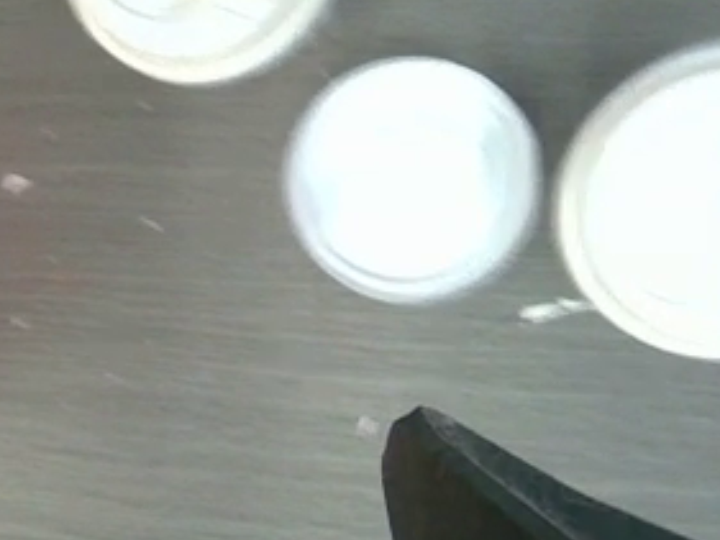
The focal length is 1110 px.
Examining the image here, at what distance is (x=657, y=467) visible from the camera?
470 millimetres

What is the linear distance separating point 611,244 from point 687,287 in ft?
0.078

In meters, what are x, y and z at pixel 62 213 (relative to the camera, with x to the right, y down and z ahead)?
(-0.131, -0.025, 0.478)

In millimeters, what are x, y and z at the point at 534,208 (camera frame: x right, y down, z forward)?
(64, -24, 461)

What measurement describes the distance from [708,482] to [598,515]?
1.248 ft

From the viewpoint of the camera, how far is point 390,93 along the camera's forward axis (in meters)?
0.430

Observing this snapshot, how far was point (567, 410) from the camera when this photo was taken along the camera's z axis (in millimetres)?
470

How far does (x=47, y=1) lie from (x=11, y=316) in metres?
0.141

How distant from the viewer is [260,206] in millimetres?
470

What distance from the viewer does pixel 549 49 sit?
455 mm

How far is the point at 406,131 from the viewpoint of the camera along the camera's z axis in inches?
17.05

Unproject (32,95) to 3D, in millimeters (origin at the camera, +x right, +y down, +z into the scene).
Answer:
(-144, -77, 473)

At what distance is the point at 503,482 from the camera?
0.378 ft

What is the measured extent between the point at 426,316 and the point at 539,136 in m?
0.083

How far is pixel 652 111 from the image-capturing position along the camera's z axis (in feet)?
1.102

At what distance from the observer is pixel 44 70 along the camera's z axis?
18.55 inches

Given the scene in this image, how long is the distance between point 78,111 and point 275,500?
0.190 m

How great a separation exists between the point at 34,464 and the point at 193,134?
168 mm
